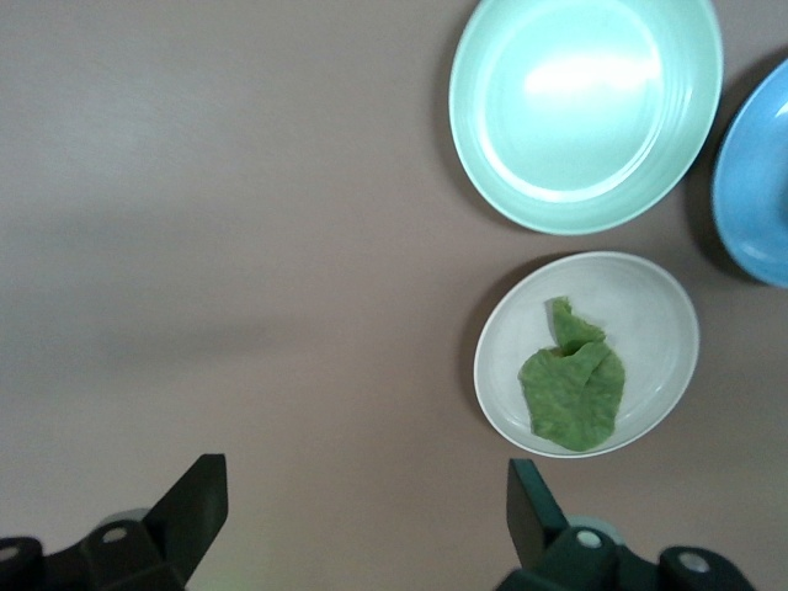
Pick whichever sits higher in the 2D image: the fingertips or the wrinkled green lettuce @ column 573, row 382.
The wrinkled green lettuce @ column 573, row 382

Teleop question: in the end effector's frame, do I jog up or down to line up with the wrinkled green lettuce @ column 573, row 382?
Down

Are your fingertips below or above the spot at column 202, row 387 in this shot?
Below

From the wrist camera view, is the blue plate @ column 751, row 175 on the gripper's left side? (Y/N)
N

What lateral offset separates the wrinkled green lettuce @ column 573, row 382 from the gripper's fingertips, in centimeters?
Right: 16.7 cm

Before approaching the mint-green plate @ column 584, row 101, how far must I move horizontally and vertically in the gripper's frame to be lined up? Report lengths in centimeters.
Right: 15.3 cm, then up: 19.7 cm

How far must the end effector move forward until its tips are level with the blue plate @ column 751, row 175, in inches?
8.9 in

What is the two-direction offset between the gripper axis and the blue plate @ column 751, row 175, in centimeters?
Right: 29.2 cm, then up: 14.3 cm

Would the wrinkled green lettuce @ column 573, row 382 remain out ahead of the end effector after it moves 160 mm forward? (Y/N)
Y

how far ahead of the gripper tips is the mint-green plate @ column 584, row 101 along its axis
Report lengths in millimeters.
217 mm

